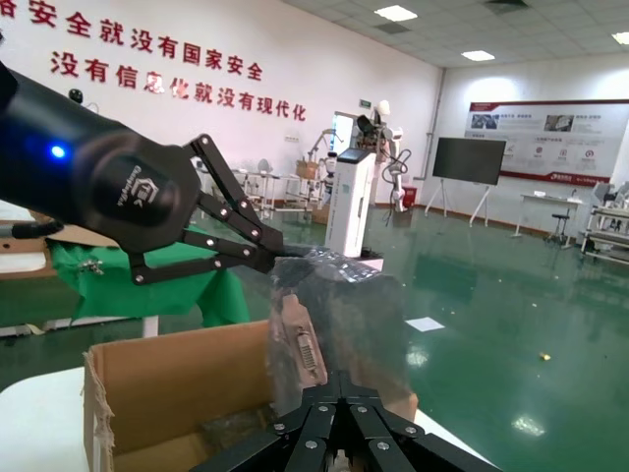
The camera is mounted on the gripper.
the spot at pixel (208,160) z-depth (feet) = 1
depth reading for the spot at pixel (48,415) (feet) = 2
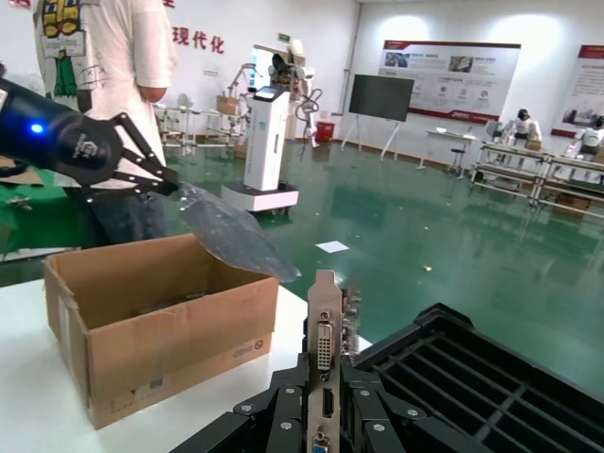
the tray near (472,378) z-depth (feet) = 2
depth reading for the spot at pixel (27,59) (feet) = 15
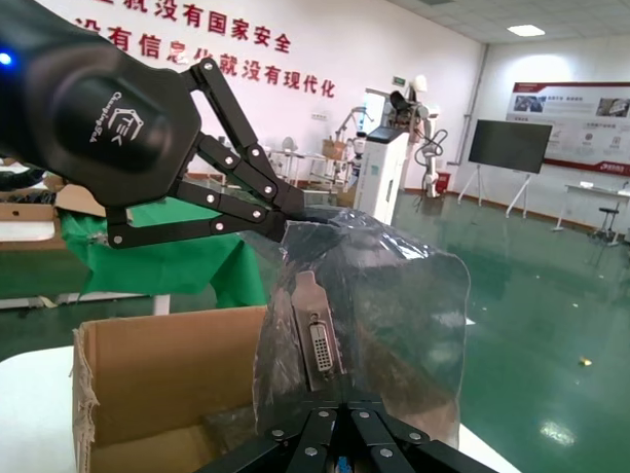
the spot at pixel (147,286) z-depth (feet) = 4
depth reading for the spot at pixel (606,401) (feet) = 7
